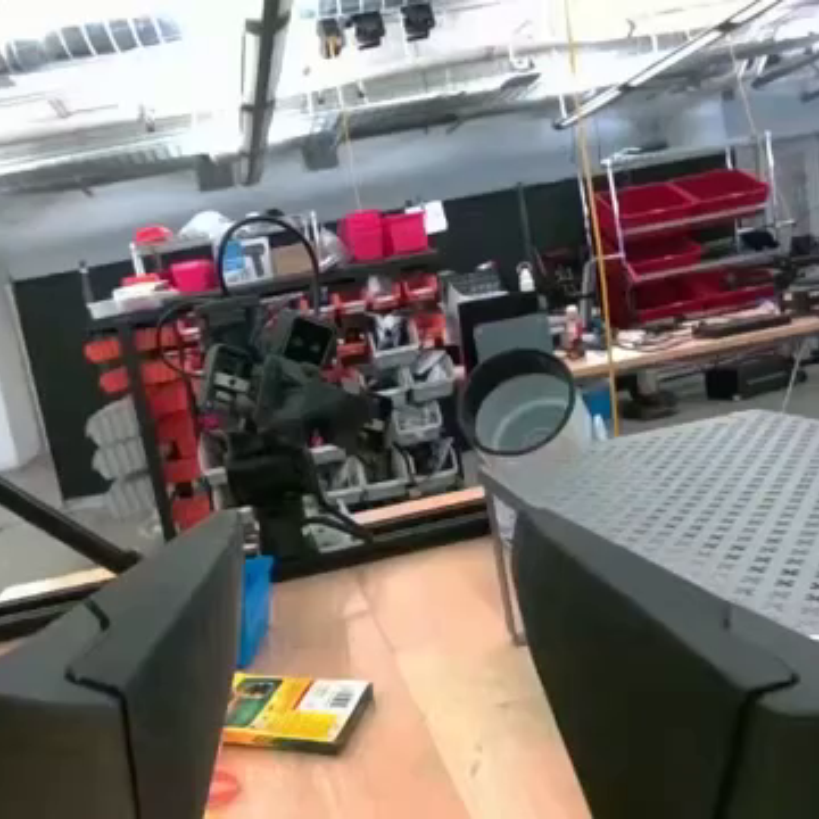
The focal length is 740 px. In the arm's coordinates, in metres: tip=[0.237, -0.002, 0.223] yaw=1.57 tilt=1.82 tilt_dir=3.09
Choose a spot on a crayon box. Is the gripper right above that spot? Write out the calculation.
Crayon box: pixel (299, 710)
Where the gripper would land: below the picture
Error right in the picture: about -0.059 m
Error up in the picture: about 0.363 m
Picture right, in the arm's axes = (cos(yaw), sin(yaw)) = (cos(1.57), sin(1.57)) = (0.001, 1.000)
Picture up, in the arm's axes = (-sin(yaw), cos(yaw)) = (-1.000, 0.001)
Move = error right * picture right + error up * picture up = -0.059 * (0.001, 1.000) + 0.363 * (-1.000, 0.001) = (-0.363, -0.059) m
Target = tip + move = (0.237, -0.002) + (-0.363, -0.059) = (-0.126, -0.061) m
Length of the move = sqrt((-0.363)^2 + (-0.059)^2) = 0.368 m
Lined up (within 0.02 m)? 0.368 >= 0.02, so no
